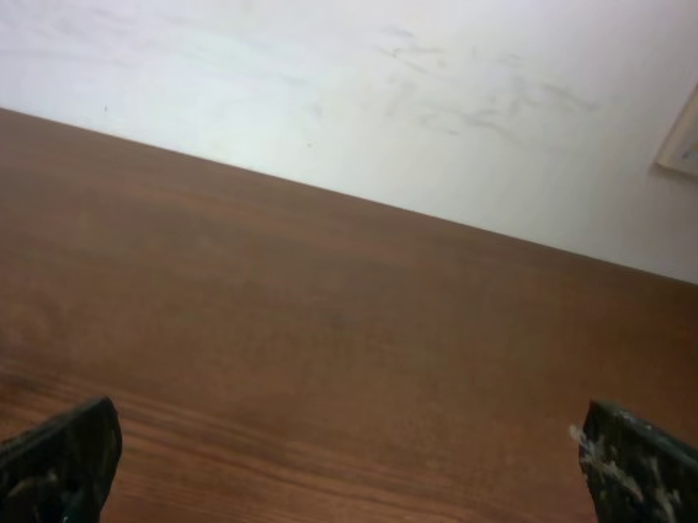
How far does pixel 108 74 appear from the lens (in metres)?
0.576

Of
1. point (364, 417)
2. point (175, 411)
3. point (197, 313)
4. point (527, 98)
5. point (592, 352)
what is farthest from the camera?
point (527, 98)

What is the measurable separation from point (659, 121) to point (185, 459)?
0.599 metres

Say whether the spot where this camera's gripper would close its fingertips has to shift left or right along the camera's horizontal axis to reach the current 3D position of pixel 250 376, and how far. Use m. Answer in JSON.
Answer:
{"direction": "left", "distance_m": 0.067}

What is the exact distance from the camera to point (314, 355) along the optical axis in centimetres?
35.5

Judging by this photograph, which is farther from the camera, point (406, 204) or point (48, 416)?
point (406, 204)

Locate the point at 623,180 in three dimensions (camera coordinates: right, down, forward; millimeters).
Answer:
(341, -100, 581)

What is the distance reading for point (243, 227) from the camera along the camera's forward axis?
19.35 inches

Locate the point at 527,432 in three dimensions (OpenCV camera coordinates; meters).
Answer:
(0.128, 0.123, 0.337)

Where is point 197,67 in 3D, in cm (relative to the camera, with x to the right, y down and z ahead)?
(-18.2, -23.2, 56.2)

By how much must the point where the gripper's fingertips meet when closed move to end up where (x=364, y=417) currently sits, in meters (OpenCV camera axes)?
(0.010, 0.070, 0.221)

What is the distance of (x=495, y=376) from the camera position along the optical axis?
38.1 cm

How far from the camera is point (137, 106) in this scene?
1.946ft

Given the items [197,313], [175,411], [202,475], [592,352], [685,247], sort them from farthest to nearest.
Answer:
1. [685,247]
2. [592,352]
3. [197,313]
4. [175,411]
5. [202,475]

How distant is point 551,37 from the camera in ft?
1.678

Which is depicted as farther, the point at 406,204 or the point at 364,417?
the point at 406,204

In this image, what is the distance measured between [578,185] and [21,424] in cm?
60.2

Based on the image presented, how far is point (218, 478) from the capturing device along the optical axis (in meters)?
0.256

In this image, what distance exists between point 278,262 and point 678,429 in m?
0.367

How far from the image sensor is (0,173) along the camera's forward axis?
0.475 m

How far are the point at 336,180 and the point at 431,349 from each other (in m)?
0.299

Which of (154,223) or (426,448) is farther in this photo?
(154,223)

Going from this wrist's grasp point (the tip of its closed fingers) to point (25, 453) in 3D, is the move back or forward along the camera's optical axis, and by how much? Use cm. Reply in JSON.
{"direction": "back", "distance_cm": 2.5}

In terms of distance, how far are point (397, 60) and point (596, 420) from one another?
20.41 inches

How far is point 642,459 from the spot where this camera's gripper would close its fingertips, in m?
0.051

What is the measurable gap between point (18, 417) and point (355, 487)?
0.192m

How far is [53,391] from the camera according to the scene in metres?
0.278
